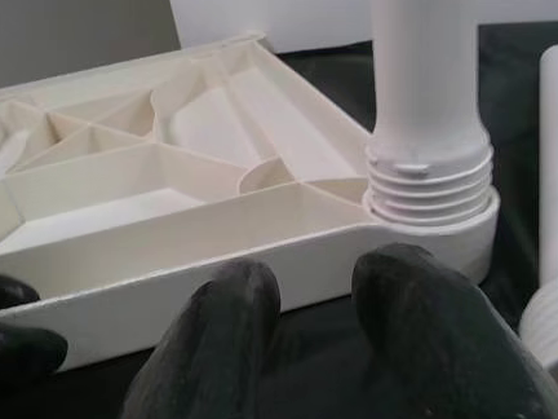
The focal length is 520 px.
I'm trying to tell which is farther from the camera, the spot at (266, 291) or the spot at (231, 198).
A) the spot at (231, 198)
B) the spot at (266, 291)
A) the spot at (231, 198)

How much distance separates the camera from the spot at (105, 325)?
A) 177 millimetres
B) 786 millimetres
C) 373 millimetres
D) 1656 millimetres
A) 177 millimetres

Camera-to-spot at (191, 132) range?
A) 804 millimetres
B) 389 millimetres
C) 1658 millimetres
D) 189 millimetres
B) 389 millimetres

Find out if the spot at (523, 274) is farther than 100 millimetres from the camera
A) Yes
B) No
A) Yes

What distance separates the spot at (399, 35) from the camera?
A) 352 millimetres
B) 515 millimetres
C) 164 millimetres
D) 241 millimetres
C) 164 millimetres

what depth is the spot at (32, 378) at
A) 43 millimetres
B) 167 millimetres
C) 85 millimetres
B) 167 millimetres

